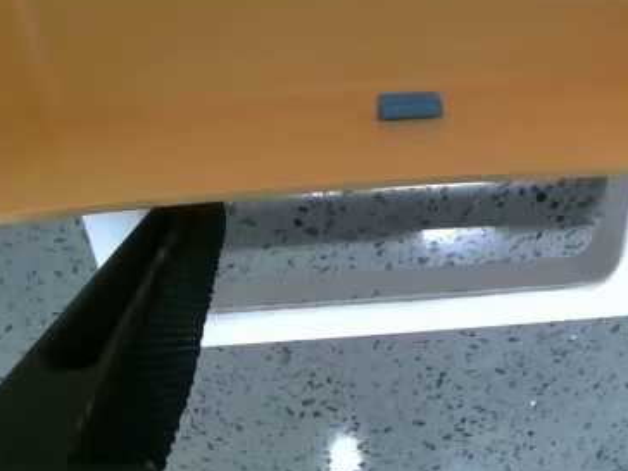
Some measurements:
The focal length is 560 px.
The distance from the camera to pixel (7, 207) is 0.102 m.
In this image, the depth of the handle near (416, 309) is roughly 0.166 m.
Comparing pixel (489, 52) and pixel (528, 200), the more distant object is pixel (528, 200).
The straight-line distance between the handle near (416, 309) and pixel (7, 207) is 0.108 m.
